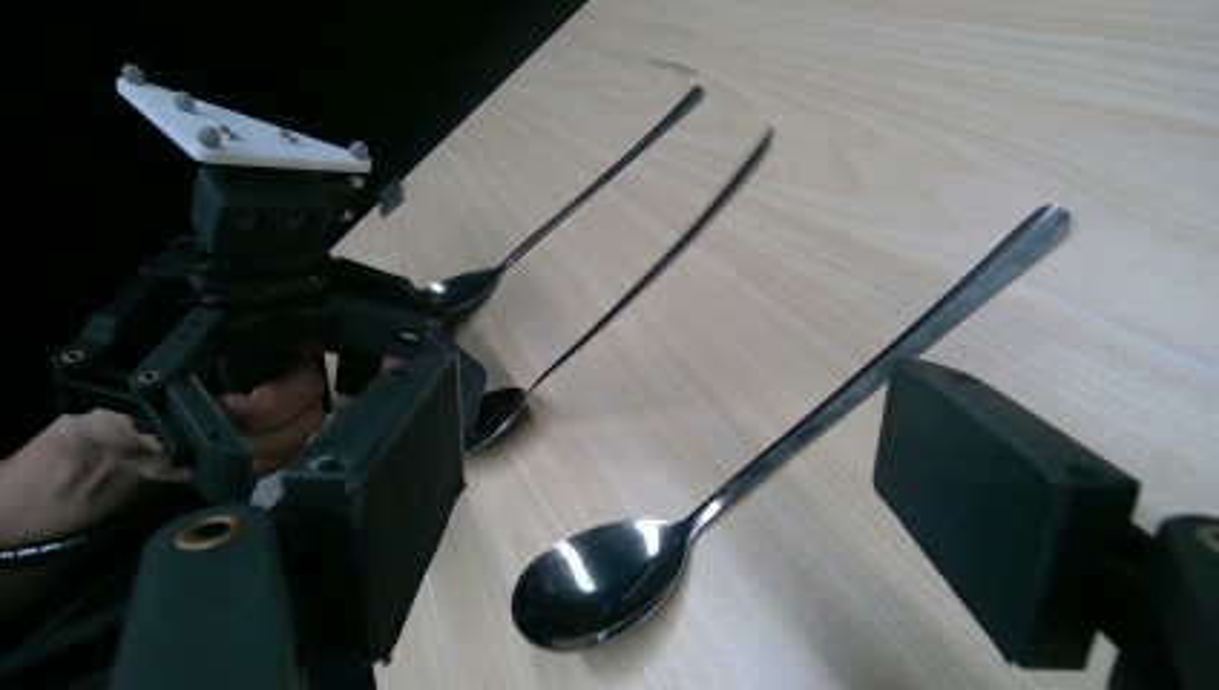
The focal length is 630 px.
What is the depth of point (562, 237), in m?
0.30
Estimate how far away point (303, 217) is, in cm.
23.5
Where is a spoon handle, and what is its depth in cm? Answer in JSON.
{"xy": [1033, 237], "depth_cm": 16.9}
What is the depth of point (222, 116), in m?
0.23
